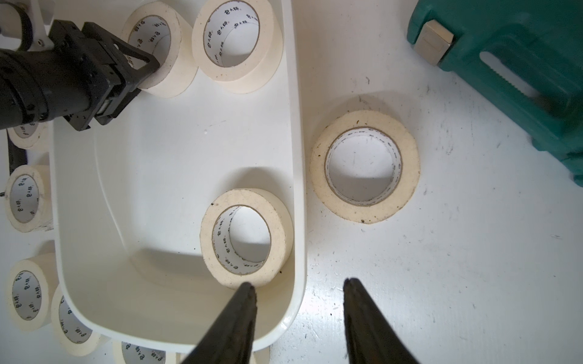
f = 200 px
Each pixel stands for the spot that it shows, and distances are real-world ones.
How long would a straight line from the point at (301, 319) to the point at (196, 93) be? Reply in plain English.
roughly 34.1cm
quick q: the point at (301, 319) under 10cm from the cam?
No
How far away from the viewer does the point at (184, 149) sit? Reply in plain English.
Its depth is about 31.8cm.
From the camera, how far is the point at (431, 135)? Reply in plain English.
Maybe 23.7cm.
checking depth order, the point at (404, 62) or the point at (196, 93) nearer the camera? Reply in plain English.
The point at (404, 62), I think.
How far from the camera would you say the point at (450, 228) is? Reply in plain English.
Approximately 23.1cm.
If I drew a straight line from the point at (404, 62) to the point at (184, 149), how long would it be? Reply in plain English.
About 32.4cm, straight-line.
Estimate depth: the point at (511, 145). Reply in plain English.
21.8cm, roughly.
